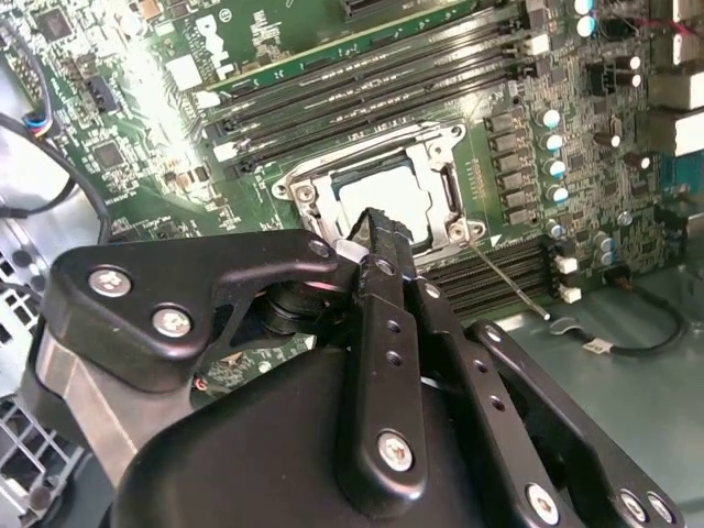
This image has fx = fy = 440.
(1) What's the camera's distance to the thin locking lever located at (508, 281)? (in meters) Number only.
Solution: 0.250
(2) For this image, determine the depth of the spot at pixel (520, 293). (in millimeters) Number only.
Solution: 251
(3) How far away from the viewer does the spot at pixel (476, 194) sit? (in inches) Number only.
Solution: 9.2
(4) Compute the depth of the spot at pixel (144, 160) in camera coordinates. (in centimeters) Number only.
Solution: 21.7
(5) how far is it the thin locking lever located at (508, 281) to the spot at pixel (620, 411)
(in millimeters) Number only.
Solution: 85
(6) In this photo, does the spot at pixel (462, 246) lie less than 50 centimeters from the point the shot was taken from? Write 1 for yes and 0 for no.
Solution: 1
